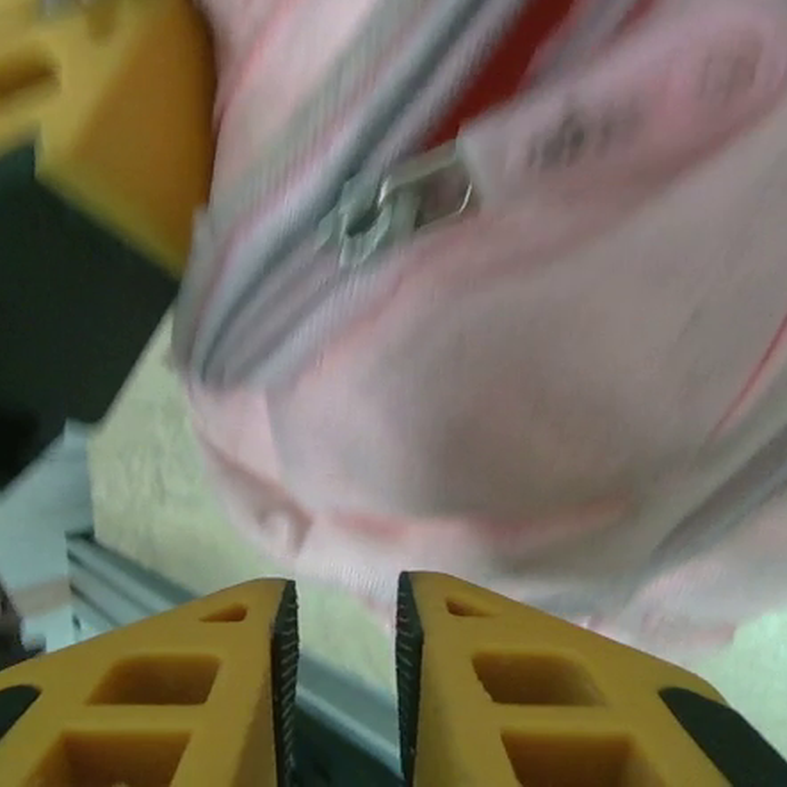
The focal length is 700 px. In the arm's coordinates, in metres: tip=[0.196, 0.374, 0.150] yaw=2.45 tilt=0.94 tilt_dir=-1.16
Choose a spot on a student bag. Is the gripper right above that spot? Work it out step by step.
Student bag: pixel (545, 287)
Going straight down, the gripper lands at: (475, 562)
Gap right in the image ≈ 0.020 m
Gap up in the image ≈ 0.042 m
Image right, in the arm's axes = (cos(yaw), sin(yaw)) = (cos(2.45), sin(2.45)) = (-0.770, 0.638)
Image up, in the arm's axes = (-sin(yaw), cos(yaw)) = (-0.638, -0.770)
Move = gap right × image right + gap up × image up = 0.020 × (-0.770, 0.638) + 0.042 × (-0.638, -0.770) = (-0.042, -0.020) m
Target = tip + move = (0.196, 0.374) + (-0.042, -0.020) = (0.154, 0.354) m
Length of the move = √((-0.042)² + (-0.020)²) = 0.047 m
Lined up (within 0.02 m)? 0.047 ≥ 0.02, so no
